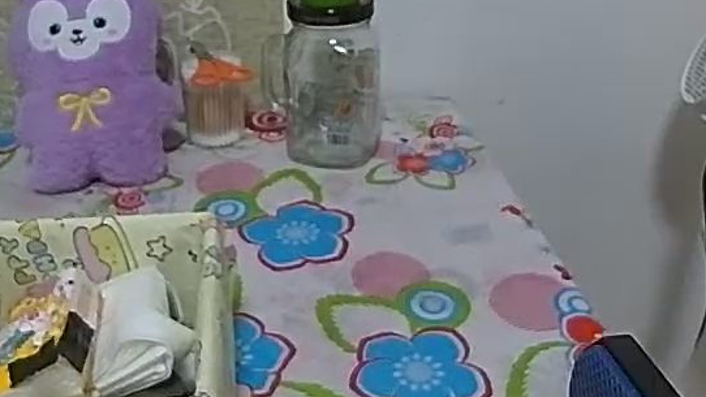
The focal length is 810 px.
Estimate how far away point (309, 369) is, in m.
0.459
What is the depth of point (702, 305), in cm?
81.8
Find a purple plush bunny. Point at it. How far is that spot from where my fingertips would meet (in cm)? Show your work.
Where the fingertips would meet: at (248, 333), depth ~ 12.9 cm
Purple plush bunny: at (85, 35), depth ~ 68.0 cm
Forward = object depth - fingertip depth = 68.0 - 12.9 = 55.1 cm
Right of the fingertips ~ -13.5 cm
Down from the fingertips ~ -10.2 cm
Total distance = sqrt(forward**2 + right**2 + down**2) = sqrt(55.1**2 + (-13.5)**2 + (-10.2)**2) = 57.6 cm
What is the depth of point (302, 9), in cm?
65.2
